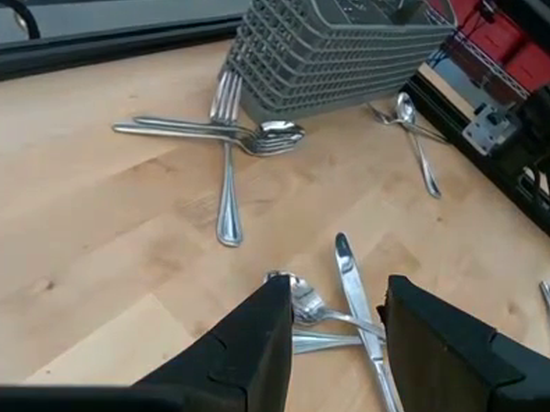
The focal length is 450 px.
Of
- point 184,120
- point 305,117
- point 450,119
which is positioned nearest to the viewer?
point 184,120

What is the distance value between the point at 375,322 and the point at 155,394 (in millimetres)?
382

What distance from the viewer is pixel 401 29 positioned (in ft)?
1.607

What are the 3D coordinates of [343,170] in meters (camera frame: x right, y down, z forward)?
(0.078, -0.040, 0.512)

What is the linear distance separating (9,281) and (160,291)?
0.301ft

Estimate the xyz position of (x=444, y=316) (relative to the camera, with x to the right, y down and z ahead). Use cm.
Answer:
(3.0, 2.0, 7.9)

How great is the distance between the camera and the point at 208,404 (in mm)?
42

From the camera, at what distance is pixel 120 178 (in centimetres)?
36.2

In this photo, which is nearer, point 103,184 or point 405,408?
point 405,408

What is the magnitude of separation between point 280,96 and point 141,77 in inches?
5.35

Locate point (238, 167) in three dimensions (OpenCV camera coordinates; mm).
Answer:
(-34, -36, 434)

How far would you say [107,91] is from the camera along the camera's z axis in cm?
41.4

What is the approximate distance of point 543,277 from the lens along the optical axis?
0.579 m

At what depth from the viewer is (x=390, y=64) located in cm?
55.8

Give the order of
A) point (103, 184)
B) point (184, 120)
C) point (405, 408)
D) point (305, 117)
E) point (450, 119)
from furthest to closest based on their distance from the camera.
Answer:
point (450, 119) > point (305, 117) > point (184, 120) > point (103, 184) > point (405, 408)

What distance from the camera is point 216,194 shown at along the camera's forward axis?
1.314 ft

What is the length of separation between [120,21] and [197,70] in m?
1.738

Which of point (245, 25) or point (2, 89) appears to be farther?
point (245, 25)

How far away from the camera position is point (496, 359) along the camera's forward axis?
0.205 feet

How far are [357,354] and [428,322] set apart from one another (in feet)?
1.004

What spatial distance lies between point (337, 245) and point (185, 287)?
14.7 cm

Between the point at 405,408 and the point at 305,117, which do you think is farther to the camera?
the point at 305,117

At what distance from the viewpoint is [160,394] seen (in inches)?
1.39
